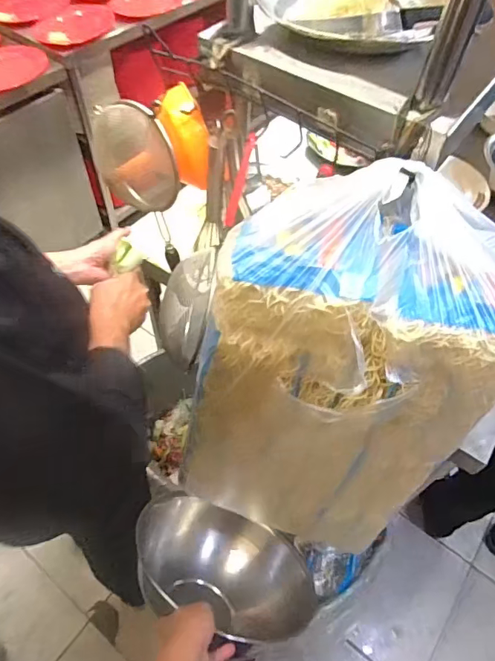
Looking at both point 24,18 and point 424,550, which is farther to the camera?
point 24,18

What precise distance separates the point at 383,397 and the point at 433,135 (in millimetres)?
276

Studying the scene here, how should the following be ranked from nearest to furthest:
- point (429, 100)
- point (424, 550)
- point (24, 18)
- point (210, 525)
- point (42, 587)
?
point (429, 100)
point (210, 525)
point (42, 587)
point (424, 550)
point (24, 18)

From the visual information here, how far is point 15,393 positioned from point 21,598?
0.66 m

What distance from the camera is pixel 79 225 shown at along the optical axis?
73.85 inches

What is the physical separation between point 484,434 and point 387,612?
0.93m

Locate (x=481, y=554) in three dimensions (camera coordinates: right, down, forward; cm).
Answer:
(69.1, 66.3, 135.4)

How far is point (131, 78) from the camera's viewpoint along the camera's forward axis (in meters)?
1.72

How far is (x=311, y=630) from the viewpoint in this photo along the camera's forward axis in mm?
1278

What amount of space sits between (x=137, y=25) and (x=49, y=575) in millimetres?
1819

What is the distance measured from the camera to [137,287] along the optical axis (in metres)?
0.66

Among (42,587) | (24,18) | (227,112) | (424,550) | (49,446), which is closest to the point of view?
(227,112)

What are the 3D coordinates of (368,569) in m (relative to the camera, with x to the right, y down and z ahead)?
(0.279, 0.552, 1.057)

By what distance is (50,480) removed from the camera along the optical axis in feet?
3.31

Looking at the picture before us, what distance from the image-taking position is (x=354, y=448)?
60.9cm

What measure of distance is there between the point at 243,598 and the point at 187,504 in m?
0.20

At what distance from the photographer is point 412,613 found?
137.0 cm

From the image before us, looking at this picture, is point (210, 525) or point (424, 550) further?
point (424, 550)

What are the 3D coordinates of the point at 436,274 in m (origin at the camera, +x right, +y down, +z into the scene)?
(0.184, -0.055, 0.445)

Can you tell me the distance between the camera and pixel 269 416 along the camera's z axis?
0.59 meters

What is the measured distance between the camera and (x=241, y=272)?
1.499 ft

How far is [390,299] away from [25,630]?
1.34 m

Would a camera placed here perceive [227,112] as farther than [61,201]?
No
